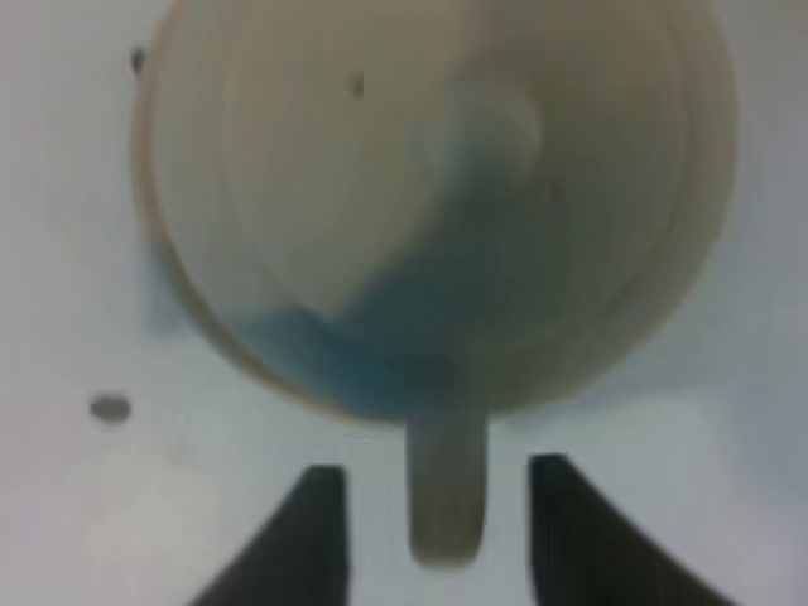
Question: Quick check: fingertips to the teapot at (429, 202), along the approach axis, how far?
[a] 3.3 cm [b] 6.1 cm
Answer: [b] 6.1 cm

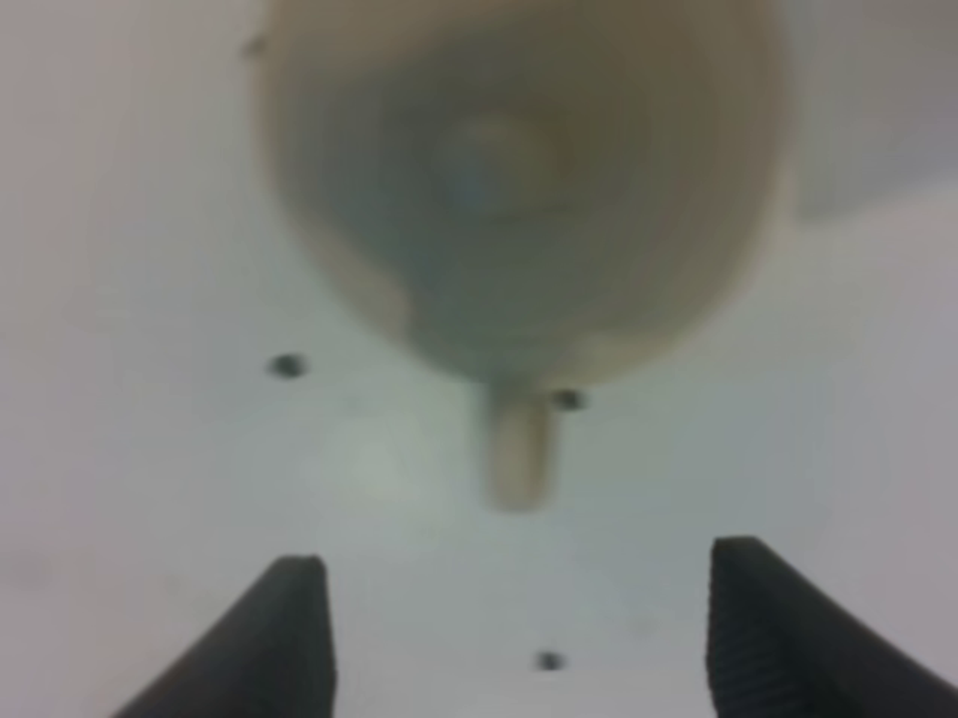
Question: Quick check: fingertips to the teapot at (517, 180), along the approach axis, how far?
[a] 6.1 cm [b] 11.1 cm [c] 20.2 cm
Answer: [b] 11.1 cm

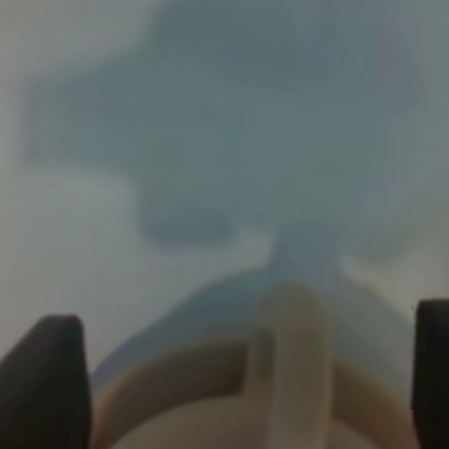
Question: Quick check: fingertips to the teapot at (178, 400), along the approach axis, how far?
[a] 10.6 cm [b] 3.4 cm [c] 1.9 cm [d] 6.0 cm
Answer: [d] 6.0 cm

